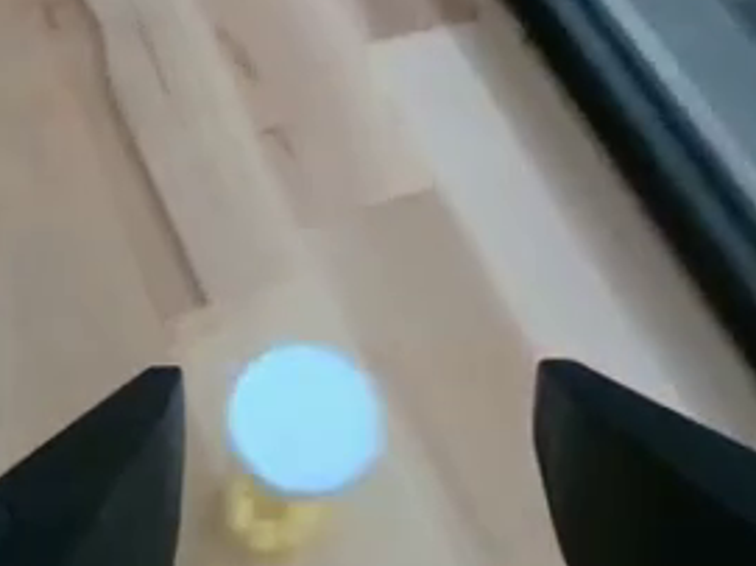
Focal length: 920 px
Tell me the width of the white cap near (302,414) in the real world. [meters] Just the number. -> 0.027
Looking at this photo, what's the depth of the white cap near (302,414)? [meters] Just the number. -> 0.156
